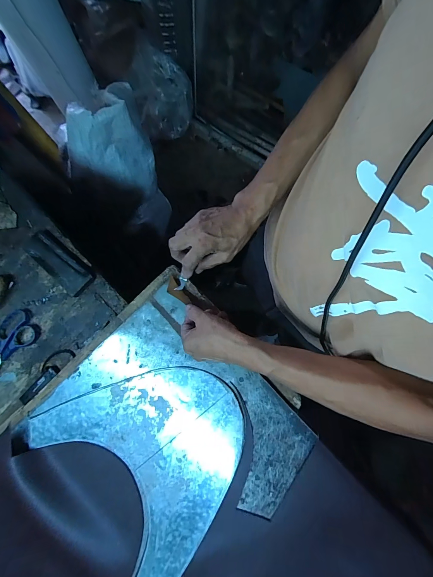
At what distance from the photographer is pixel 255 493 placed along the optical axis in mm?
431

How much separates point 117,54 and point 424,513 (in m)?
2.356

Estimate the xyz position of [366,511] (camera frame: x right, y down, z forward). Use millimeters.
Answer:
(230, 342, 428)

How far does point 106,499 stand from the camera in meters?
0.448

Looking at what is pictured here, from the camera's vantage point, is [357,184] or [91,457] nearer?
[357,184]

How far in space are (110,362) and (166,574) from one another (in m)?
0.324

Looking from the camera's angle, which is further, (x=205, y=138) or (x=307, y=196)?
(x=205, y=138)

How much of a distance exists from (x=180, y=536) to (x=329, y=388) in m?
0.343

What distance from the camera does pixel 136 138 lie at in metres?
0.961

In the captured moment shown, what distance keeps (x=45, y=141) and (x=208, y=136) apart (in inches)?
30.55

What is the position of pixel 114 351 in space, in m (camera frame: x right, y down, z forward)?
(-0.171, 0.107, 0.470)

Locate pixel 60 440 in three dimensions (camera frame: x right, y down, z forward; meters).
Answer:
(-0.257, 0.251, 0.460)

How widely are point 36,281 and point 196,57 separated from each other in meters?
1.330

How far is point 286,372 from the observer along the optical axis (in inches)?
12.93

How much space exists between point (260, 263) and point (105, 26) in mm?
1380

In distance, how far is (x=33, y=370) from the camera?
0.508 meters

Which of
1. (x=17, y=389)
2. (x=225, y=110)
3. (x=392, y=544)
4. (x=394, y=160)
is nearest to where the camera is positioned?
(x=394, y=160)

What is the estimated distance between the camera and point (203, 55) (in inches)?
50.88

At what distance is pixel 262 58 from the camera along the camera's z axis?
4.193ft

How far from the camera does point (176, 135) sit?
1379 mm

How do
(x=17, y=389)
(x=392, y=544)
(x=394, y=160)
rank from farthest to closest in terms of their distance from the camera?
(x=17, y=389) → (x=392, y=544) → (x=394, y=160)

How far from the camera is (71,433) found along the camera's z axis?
0.461 m

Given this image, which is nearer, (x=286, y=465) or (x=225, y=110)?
(x=286, y=465)
